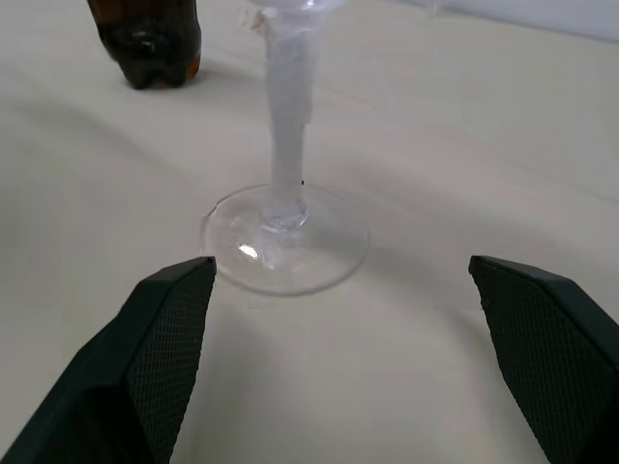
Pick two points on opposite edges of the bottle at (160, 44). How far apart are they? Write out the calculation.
Physical size: about 6.3 cm
Edge pixels: (103, 44), (200, 44)
Size in pixels = 200 - 103 = 97 px
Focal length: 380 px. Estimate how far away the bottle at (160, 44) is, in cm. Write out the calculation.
Depth = focal length * physical size / size in pixels = 380 * 6.3 / 97 = 24.7 cm
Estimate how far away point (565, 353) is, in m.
0.065
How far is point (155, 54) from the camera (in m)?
0.253
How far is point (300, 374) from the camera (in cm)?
11.2
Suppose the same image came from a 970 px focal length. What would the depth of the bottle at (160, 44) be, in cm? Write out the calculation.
Depth = focal length * physical size / size in pixels = 970 * 6.3 / 97 = 63.0 cm
